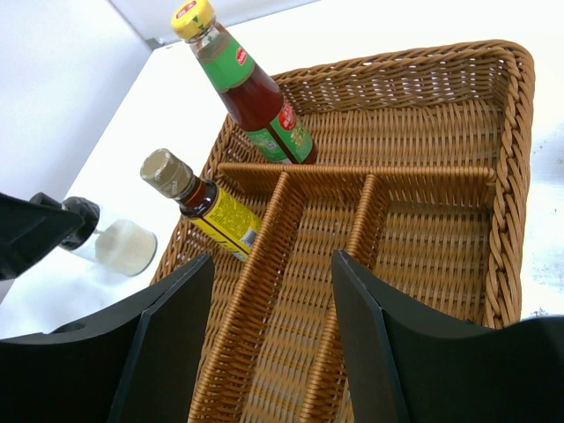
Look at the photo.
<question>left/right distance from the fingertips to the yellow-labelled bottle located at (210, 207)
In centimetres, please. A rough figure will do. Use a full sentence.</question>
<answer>The lateral shift required before the jaws line up with the yellow-labelled bottle located at (210, 207) is 5 centimetres to the left.</answer>
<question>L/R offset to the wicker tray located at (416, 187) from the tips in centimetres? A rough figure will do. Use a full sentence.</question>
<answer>The lateral move that lines the hand up with the wicker tray located at (416, 187) is 11 centimetres to the right.</answer>
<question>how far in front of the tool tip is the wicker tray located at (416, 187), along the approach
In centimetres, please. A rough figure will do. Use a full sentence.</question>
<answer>Along the tool axis, the wicker tray located at (416, 187) sits beyond the tool tip by 11 centimetres.</answer>
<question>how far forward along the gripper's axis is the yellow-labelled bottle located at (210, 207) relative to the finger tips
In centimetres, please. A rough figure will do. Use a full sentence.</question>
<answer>Measured along the approach axis, the fingertips are short of the yellow-labelled bottle located at (210, 207) by 10 centimetres.</answer>
